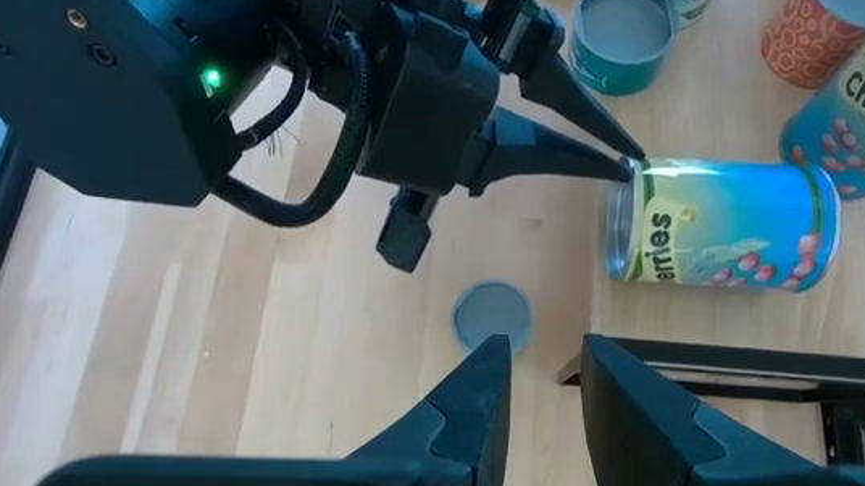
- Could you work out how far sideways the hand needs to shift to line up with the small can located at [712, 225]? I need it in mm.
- 95 mm to the right, more or less.
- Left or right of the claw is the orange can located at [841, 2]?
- Right!
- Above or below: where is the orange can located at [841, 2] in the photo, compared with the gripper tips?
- In the photo, the orange can located at [841, 2] is above the gripper tips.
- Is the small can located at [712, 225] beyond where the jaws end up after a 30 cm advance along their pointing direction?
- No.
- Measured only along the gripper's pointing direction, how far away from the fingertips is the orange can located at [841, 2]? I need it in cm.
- Around 23.7 cm to go.
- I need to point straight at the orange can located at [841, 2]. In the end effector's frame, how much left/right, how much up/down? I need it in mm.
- You'd move 190 mm to the right and 96 mm up.
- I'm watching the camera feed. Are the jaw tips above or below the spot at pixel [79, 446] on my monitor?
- The jaw tips appear above the spot at pixel [79, 446] in the photo.
